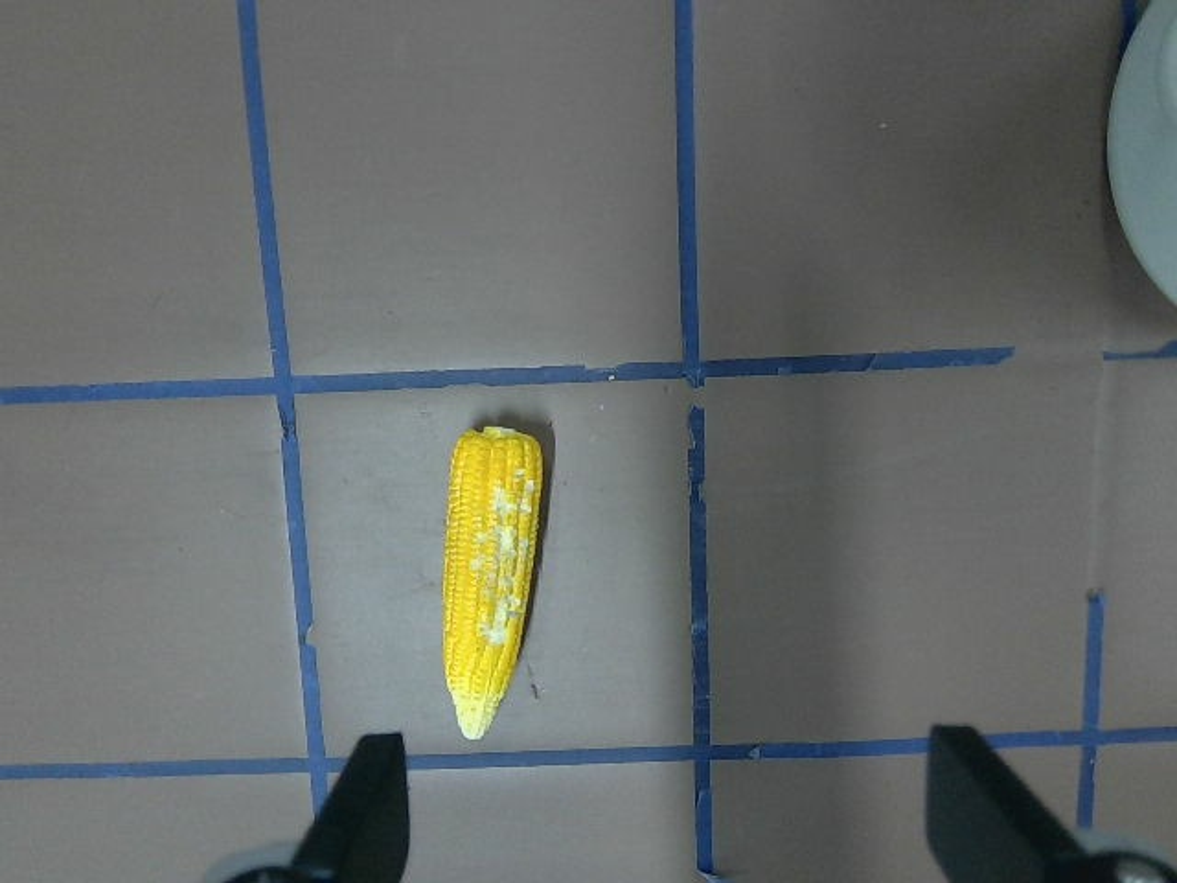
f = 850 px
A grasp on the corn requires a jaw opening of about 2.0 inches.
The real-world length of the corn comes to approximately 7.3 inches.
